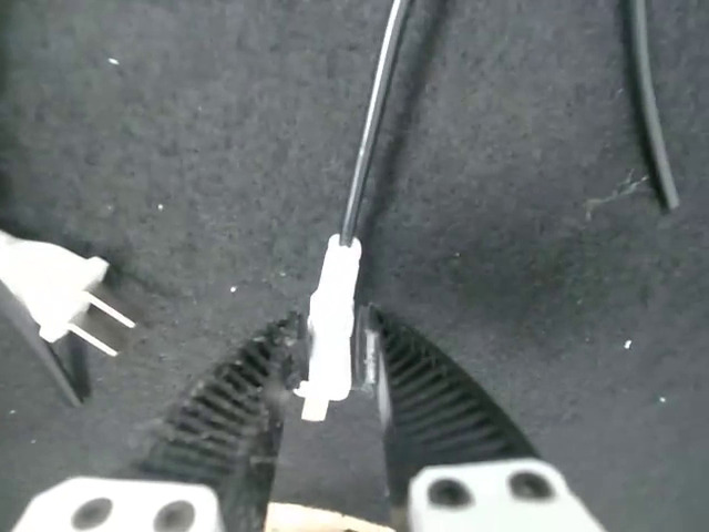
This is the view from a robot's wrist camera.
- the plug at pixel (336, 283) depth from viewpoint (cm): 11.9
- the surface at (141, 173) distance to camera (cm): 11.5
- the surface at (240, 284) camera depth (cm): 12.8
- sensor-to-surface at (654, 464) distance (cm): 15.7
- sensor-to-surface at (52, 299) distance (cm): 12.0
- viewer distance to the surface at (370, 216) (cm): 11.9
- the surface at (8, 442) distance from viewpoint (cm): 15.9
